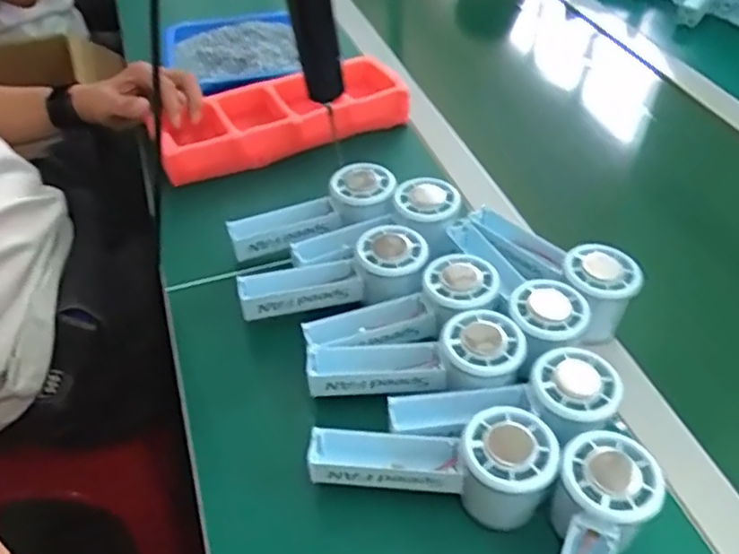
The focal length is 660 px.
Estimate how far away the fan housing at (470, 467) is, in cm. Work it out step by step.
Edge pixels: (312, 428), (548, 489)
True size ≈ 15.5 cm
Size in pixels = √((548 − 312)² + (489 − 428)²) = 244 px
Distance = focal length × true size / size in pixels = 660 × 15.5 / 244 = 41.9 cm
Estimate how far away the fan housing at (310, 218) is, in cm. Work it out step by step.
Edge pixels: (229, 237), (395, 177)
True size ≈ 15.7 cm
Size in pixels = √((395 − 229)² + (237 − 177)²) = 177 px
Distance = focal length × true size / size in pixels = 660 × 15.7 / 177 = 58.5 cm
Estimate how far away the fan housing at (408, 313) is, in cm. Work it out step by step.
Edge pixels: (307, 347), (486, 261)
True size ≈ 15.1 cm
Size in pixels = √((486 − 307)² + (347 − 261)²) = 199 px
Distance = focal length × true size / size in pixels = 660 × 15.1 / 199 = 50.1 cm
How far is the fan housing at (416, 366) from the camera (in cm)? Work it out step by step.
Edge pixels: (306, 360), (527, 345)
True size ≈ 15.7 cm
Size in pixels = √((527 − 306)² + (360 − 345)²) = 222 px
Distance = focal length × true size / size in pixels = 660 × 15.7 / 222 = 46.7 cm
